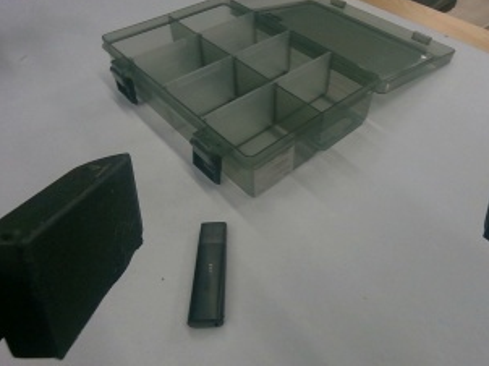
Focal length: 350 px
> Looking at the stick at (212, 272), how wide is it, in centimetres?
1.7 centimetres
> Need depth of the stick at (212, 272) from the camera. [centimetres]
19.3 centimetres
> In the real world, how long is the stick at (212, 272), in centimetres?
6.0 centimetres
